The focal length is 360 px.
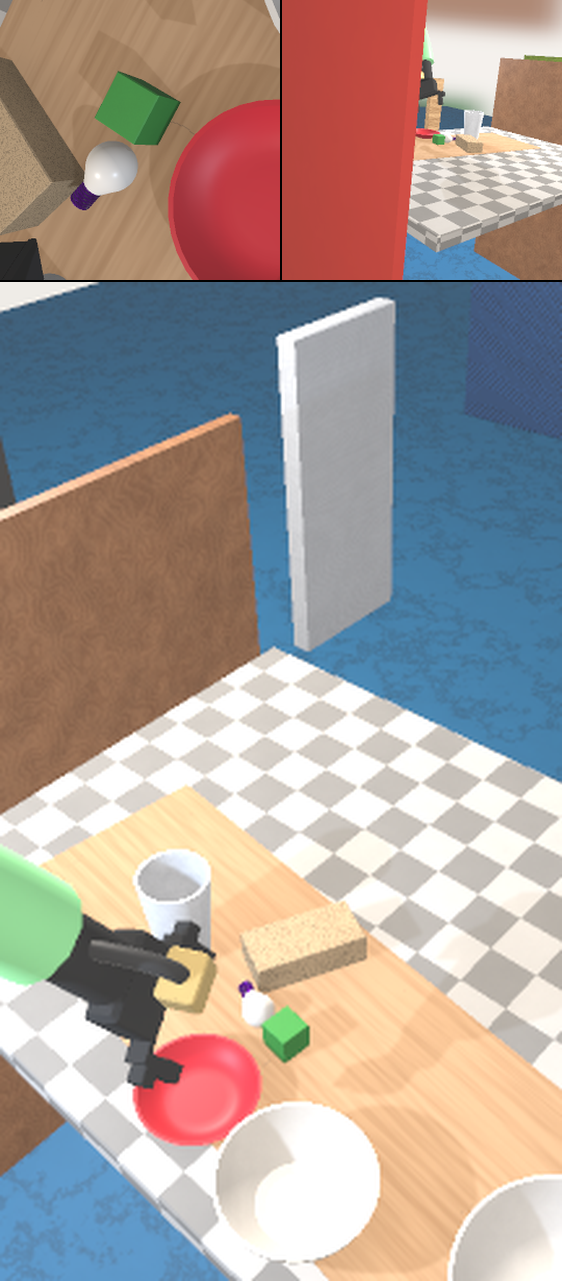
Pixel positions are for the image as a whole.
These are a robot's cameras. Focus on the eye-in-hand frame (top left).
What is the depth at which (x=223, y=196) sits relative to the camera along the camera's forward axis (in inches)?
7.79

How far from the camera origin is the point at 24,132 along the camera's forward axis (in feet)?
0.765

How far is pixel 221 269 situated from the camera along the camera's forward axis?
19.0cm

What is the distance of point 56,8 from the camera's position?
0.266 meters

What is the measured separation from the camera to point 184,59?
0.709ft

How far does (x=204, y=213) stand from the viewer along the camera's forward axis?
199mm

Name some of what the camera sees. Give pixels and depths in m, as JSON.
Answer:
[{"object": "block", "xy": [137, 109], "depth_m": 0.197}, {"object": "bowl", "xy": [275, 210], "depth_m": 0.184}, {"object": "box", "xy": [4, 142], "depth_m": 0.237}, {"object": "bulb", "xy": [105, 173], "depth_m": 0.207}]

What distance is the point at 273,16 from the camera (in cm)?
14.7

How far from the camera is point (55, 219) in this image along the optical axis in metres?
0.260
